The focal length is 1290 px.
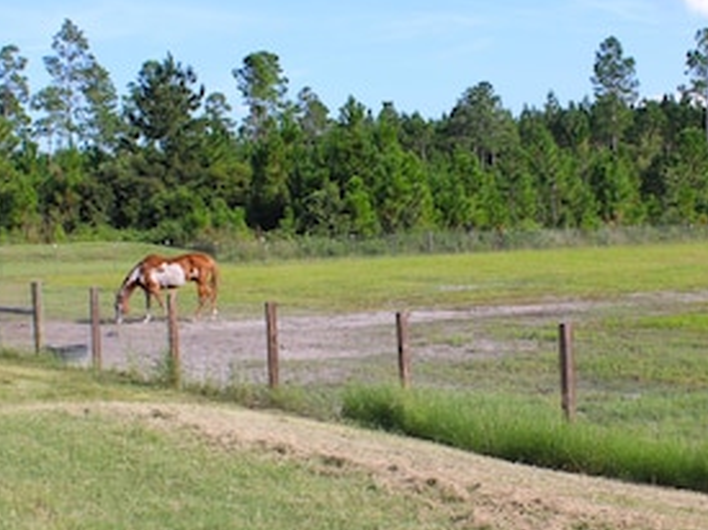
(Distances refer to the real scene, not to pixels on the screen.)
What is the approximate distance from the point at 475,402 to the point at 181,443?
3180mm

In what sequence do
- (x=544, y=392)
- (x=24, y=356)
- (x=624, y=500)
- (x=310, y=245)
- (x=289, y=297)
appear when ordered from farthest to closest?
1. (x=310, y=245)
2. (x=289, y=297)
3. (x=24, y=356)
4. (x=544, y=392)
5. (x=624, y=500)

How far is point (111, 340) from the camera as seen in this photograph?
24.8 metres

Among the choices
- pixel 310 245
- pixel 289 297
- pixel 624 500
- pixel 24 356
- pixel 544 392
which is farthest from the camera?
pixel 310 245

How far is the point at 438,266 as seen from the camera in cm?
5869

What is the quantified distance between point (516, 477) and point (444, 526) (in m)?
2.01

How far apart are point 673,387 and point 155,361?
786 cm

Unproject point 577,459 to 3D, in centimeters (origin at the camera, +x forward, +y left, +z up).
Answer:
(1010, -177, -154)

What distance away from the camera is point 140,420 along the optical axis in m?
11.6

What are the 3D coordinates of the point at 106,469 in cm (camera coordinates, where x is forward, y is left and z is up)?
(931, 176, -146)

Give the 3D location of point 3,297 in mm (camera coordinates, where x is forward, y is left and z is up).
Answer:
(40636, 10809, -1007)

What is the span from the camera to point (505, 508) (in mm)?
7499

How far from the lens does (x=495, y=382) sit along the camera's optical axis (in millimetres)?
16528

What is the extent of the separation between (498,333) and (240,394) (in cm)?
988

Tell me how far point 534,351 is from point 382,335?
4217 mm

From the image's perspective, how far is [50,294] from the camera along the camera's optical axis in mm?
42136

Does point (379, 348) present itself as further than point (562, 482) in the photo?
Yes

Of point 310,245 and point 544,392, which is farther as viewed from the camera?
point 310,245

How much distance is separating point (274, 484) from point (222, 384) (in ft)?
25.2

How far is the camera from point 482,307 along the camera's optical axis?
103 ft

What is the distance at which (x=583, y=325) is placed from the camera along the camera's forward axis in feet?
80.8

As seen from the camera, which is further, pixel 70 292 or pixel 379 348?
pixel 70 292

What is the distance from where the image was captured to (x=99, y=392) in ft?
52.5
